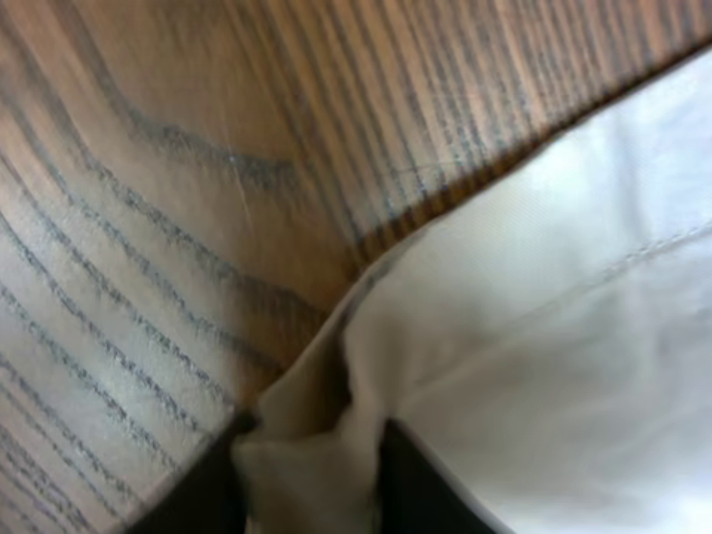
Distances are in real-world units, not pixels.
The segment joining the point at (126, 138) and the point at (577, 298) has a length of 89 mm.
The point at (315, 405) lies at roughly 94 mm from the camera.
Measured from the camera, the point at (166, 203) is 85 mm away.
The point at (513, 331) lies at a distance from the point at (22, 178) of about 96 mm.
